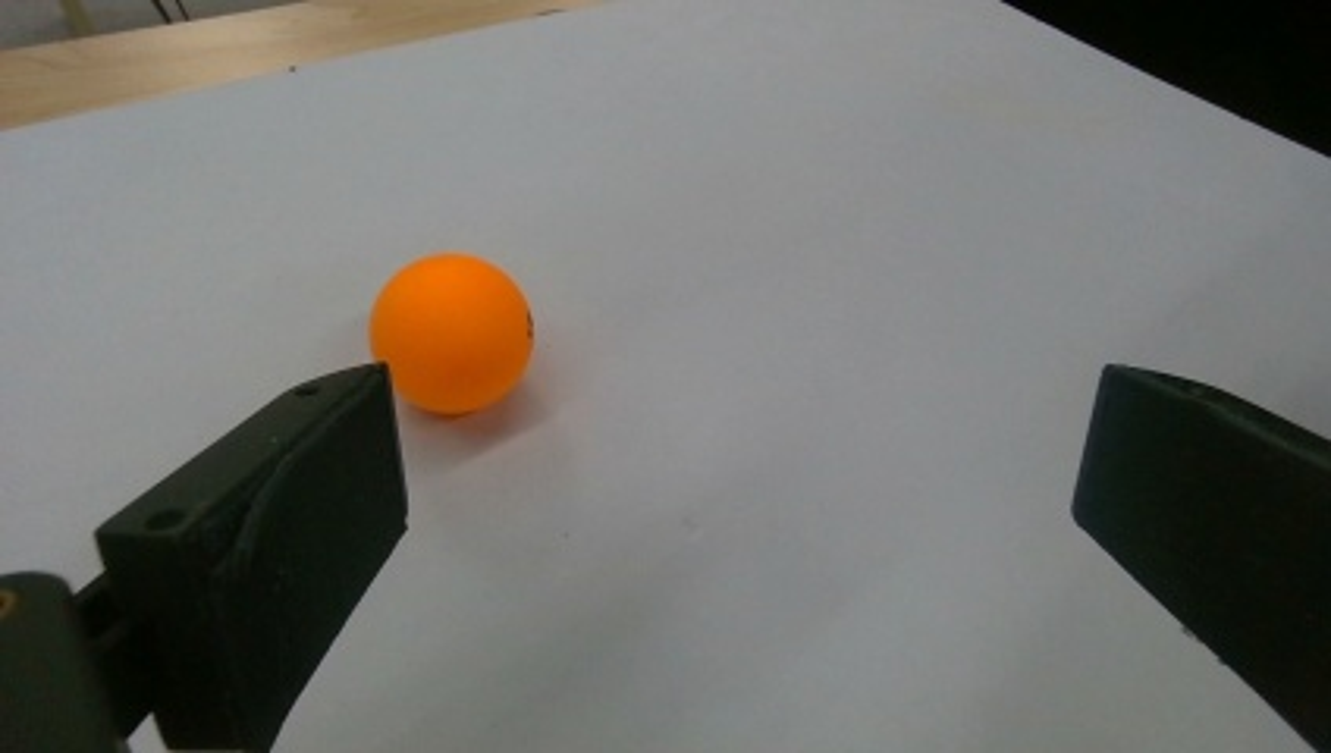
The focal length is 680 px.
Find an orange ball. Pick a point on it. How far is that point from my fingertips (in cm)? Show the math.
Where the fingertips would meet: at (726, 389), depth: about 11.2 cm
Orange ball: at (450, 334), depth: about 16.1 cm
Forward = object depth - fingertip depth = 16.1 - 11.2 = 4.9 cm
Right of the fingertips: about -6.1 cm
Down from the fingertips: about -1.2 cm
Distance = sqrt(forward^2 + right^2 + down^2) = sqrt(4.9^2 + (-6.1)^2 + (-1.2)^2) = 7.9 cm
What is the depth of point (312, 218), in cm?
22.7
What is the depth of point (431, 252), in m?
0.223
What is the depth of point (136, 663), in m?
0.058
